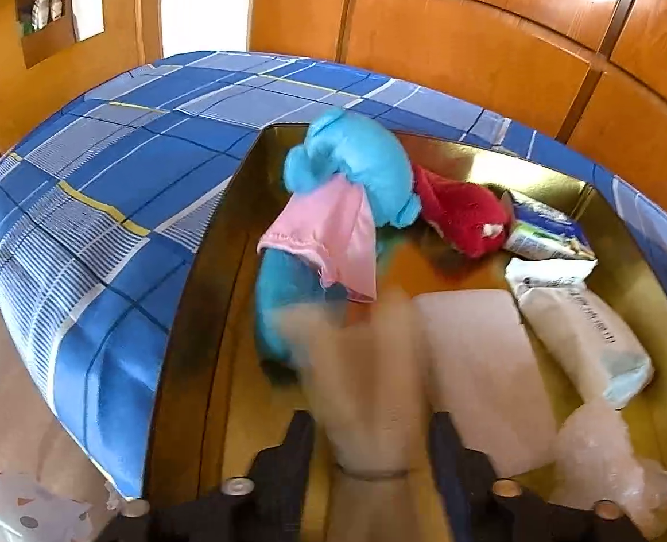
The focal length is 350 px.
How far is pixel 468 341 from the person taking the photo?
6.12 inches

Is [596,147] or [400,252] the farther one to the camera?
[596,147]

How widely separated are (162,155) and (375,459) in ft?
1.015

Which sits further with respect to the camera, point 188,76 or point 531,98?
point 188,76

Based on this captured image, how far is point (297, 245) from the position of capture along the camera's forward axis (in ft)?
0.502

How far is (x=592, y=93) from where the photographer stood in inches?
13.96

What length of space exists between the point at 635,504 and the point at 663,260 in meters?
0.340

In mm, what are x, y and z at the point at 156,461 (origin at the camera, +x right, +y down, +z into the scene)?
(-56, 55, 87)

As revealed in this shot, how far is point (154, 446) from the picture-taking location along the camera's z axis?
0.288 ft

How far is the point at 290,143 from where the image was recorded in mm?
239

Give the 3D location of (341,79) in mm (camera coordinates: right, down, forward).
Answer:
(4, -278, 457)

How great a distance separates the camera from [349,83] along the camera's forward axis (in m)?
0.445

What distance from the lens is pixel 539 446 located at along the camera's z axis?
0.122 m

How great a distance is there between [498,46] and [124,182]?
497 millimetres

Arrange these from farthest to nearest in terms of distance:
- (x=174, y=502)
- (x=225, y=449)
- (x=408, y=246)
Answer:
(x=408, y=246), (x=225, y=449), (x=174, y=502)

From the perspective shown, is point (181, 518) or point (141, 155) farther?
point (141, 155)

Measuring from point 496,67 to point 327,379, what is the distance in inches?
20.09

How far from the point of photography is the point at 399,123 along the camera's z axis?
0.365m

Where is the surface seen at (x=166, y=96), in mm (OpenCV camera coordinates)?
(-231, -247, 405)

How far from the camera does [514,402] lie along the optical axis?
0.134 meters

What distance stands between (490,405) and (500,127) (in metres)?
0.395

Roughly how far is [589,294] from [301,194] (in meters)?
0.194

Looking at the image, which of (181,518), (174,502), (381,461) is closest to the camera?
(181,518)
